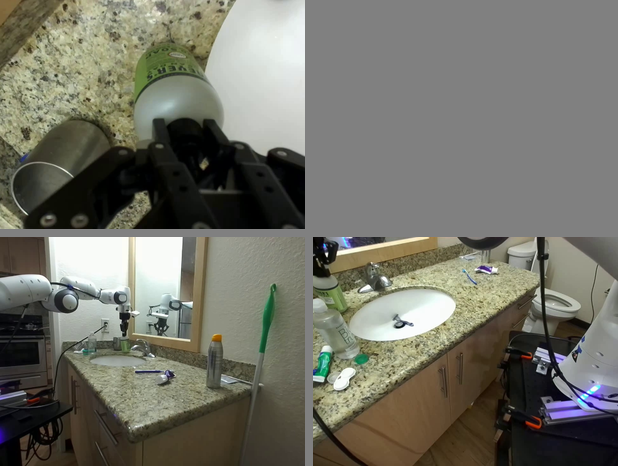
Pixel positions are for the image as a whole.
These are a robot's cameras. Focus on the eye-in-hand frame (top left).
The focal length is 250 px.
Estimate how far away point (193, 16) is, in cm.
26.9
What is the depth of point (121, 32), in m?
0.285
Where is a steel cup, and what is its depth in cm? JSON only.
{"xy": [59, 161], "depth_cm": 23.4}
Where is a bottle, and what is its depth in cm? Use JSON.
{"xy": [174, 92], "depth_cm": 16.8}
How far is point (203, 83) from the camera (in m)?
0.177
